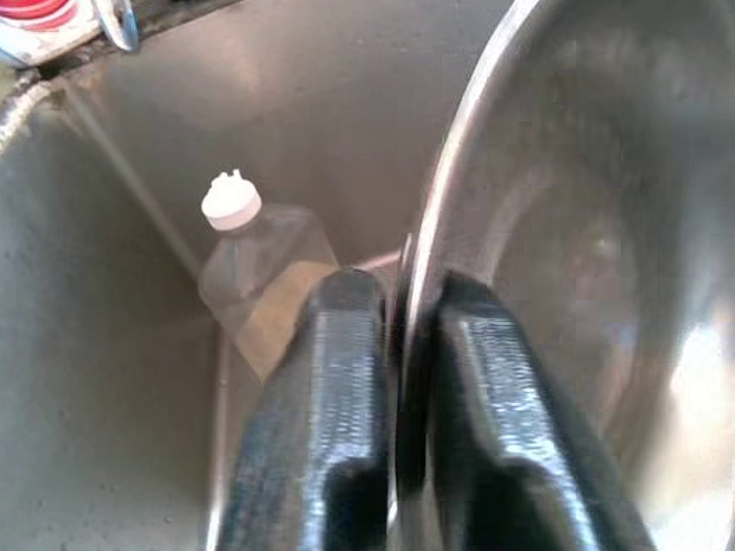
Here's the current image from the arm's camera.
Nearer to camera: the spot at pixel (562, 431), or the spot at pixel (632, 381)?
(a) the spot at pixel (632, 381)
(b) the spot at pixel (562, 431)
(b)
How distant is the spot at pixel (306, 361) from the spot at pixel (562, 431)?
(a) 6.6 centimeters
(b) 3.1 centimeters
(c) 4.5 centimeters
(b)
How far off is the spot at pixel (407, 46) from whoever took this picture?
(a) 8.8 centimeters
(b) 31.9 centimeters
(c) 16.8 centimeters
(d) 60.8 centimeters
(b)
